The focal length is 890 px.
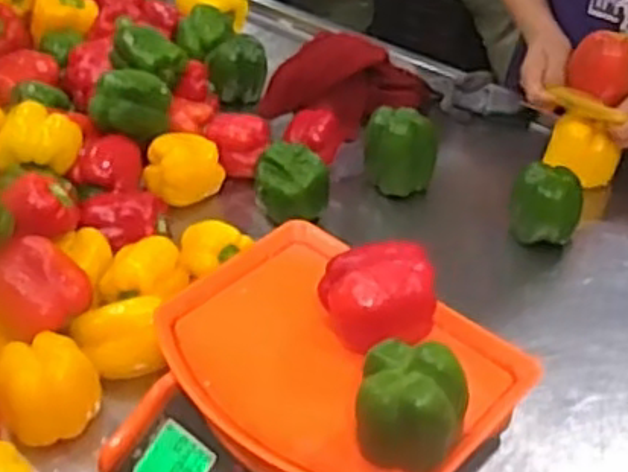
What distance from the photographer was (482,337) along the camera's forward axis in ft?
2.46

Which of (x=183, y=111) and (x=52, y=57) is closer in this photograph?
(x=183, y=111)

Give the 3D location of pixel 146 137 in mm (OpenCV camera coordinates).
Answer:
(-203, -120, 1094)

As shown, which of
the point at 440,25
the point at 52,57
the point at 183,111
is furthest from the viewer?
the point at 440,25

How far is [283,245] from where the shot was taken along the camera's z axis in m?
0.86

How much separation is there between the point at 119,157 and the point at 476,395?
0.56 metres

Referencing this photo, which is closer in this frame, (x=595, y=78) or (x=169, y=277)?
(x=169, y=277)

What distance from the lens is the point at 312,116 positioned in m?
1.14

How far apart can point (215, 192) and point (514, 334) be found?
1.342ft

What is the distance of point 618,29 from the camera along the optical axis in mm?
1078

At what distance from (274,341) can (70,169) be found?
0.40m

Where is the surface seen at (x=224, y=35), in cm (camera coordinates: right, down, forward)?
(-12.9, -28.8, 128.6)

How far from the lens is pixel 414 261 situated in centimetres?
73.0

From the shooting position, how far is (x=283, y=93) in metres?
1.22

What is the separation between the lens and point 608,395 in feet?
2.85

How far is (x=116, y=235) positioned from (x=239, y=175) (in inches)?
7.78

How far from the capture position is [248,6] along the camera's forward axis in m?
1.42

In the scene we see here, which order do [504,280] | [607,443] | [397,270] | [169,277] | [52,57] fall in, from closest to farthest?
[397,270], [607,443], [169,277], [504,280], [52,57]

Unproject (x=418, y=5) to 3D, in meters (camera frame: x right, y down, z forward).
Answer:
(0.292, -0.641, 2.446)

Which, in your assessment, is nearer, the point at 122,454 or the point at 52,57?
the point at 122,454

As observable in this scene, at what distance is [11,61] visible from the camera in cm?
121.6

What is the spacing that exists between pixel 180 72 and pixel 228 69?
0.11 metres

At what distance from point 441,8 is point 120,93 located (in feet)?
5.09
